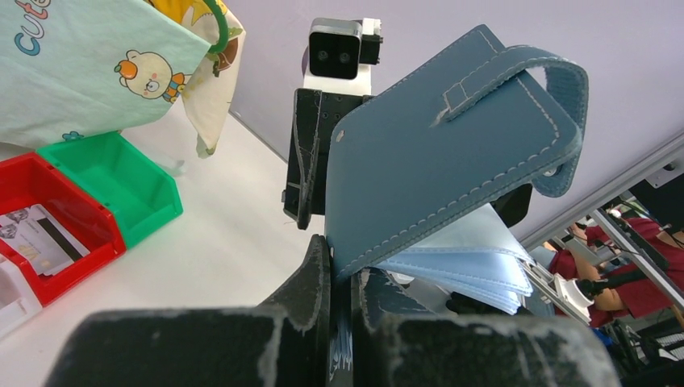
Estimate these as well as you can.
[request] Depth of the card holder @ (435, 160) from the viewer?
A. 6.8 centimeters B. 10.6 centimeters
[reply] B
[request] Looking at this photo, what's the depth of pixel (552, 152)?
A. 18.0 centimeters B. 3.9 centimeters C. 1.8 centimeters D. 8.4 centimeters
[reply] D
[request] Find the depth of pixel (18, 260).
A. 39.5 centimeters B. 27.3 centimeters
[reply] A
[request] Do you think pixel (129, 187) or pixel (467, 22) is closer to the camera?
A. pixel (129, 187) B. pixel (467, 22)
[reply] A
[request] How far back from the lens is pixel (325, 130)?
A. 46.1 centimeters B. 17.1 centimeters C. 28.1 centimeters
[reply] C
